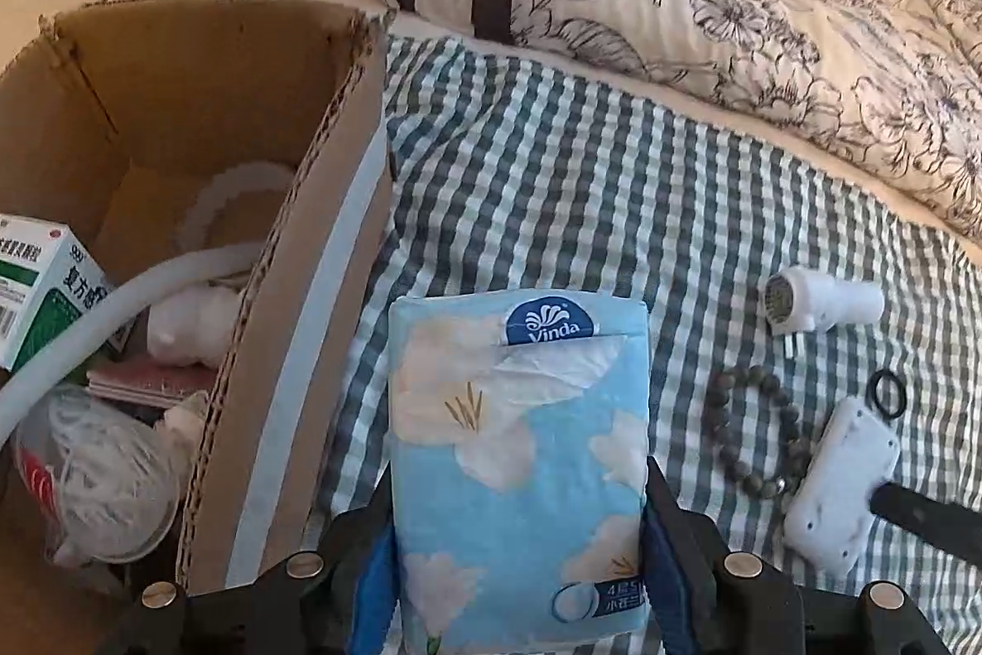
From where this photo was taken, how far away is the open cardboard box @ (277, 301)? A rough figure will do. It's about 15 cm away.
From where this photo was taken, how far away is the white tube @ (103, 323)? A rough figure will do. It's about 18 cm away.
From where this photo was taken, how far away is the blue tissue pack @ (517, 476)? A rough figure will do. It's about 10 cm away.
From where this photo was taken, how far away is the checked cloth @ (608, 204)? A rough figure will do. It's about 32 cm away.
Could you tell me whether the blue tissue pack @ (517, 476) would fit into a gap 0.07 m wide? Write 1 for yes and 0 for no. 1
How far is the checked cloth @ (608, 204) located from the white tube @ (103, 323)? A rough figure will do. It comes to 30 cm.
